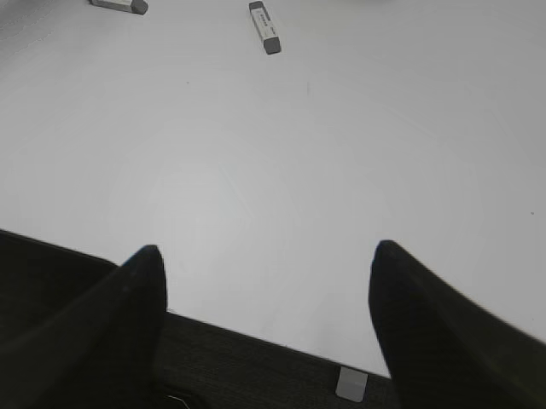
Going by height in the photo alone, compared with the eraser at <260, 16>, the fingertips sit lower.
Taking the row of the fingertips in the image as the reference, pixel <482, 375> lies below it.
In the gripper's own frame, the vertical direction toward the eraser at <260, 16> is up.
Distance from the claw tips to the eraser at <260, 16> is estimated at 14.7 inches.
